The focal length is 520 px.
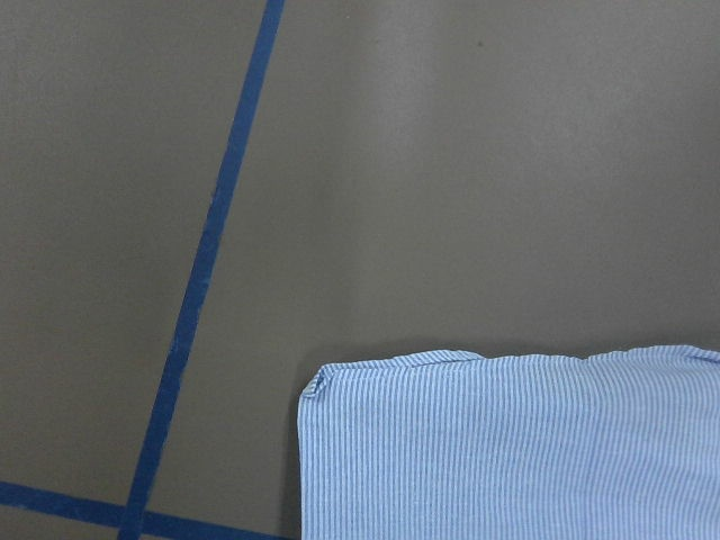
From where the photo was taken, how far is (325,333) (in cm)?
26.4

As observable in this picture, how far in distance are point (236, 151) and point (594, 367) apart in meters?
0.212

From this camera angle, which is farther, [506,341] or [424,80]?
[424,80]

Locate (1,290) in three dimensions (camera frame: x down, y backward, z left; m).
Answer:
(0.009, -0.253, 0.174)

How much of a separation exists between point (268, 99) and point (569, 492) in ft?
0.818

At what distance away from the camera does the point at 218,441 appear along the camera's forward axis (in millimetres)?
250

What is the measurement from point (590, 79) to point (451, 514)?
0.253 metres

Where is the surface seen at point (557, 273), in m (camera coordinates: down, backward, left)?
(0.000, -0.282, -0.106)

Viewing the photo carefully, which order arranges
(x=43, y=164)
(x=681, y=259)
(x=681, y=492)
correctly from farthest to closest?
(x=681, y=259)
(x=43, y=164)
(x=681, y=492)

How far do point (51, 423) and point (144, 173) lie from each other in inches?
5.11

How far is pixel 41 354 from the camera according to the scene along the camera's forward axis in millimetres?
251

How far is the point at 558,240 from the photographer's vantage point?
0.937ft

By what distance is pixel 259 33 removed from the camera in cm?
29.5

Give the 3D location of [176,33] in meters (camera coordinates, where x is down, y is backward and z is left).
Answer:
(-0.133, -0.290, 0.102)

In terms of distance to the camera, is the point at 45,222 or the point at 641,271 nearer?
the point at 45,222

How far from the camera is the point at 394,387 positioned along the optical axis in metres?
0.243

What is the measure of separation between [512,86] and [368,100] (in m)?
0.085

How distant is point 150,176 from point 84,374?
0.104 metres

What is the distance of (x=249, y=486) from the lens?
0.247 meters

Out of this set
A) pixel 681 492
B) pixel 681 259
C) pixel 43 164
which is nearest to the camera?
pixel 681 492

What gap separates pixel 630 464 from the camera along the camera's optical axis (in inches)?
9.52

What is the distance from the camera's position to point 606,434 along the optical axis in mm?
241
